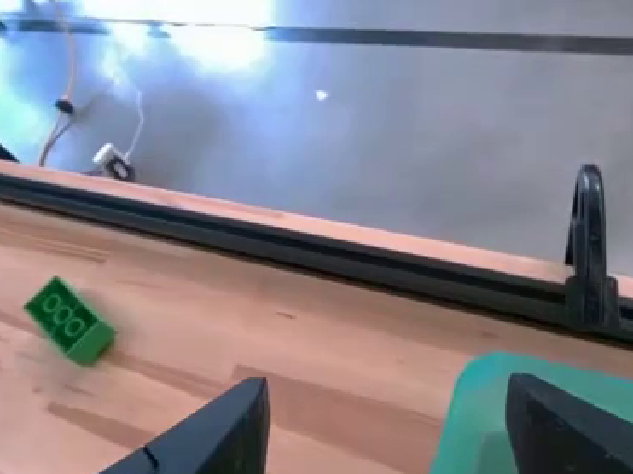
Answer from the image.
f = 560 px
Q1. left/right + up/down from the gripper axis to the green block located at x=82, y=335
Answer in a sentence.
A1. To line the gripper up with the green block located at x=82, y=335 in its own frame, it should move 0.18 metres to the left and 0.09 metres down.

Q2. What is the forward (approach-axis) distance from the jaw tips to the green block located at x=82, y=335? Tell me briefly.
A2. About 0.24 metres, forward only.

